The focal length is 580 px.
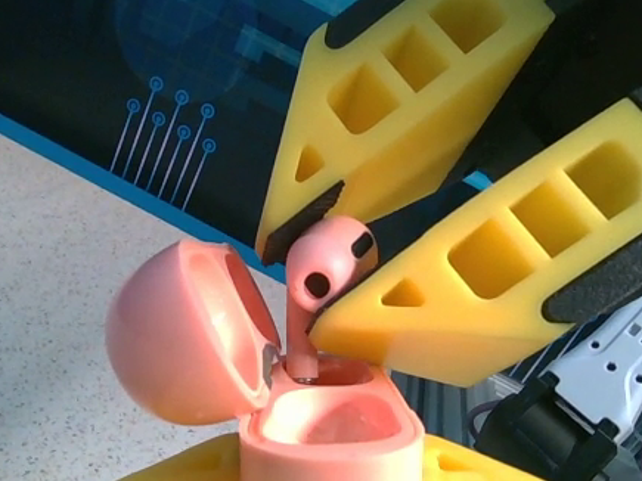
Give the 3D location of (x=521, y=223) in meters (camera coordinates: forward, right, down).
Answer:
(0.096, 0.033, -0.003)

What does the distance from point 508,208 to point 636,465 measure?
74.8 cm

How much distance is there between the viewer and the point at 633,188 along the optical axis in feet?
0.294

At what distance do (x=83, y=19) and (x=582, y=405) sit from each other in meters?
0.692

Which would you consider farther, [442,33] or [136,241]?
[136,241]

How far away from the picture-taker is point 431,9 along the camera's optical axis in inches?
3.96

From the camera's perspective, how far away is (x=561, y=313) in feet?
0.276

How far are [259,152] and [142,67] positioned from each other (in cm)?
17.9

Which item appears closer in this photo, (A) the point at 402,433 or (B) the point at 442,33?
(A) the point at 402,433

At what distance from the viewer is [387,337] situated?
0.293 feet

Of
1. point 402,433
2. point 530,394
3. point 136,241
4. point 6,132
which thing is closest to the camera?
point 402,433

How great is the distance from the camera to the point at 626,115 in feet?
0.299

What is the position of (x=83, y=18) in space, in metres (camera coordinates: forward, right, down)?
(0.713, -0.293, -0.274)

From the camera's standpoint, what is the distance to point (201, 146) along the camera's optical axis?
28.89 inches

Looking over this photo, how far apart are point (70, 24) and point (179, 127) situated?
0.184 metres

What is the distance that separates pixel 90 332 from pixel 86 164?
1.196ft

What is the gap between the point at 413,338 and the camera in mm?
90

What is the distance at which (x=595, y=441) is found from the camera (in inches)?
14.34

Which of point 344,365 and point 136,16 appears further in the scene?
point 136,16

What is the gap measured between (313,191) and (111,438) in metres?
0.354

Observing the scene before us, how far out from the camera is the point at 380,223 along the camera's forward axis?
0.725 m

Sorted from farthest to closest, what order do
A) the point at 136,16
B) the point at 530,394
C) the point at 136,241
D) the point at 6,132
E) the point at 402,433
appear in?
the point at 6,132, the point at 136,16, the point at 136,241, the point at 530,394, the point at 402,433

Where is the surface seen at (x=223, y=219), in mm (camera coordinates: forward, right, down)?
(756, -128, -28)
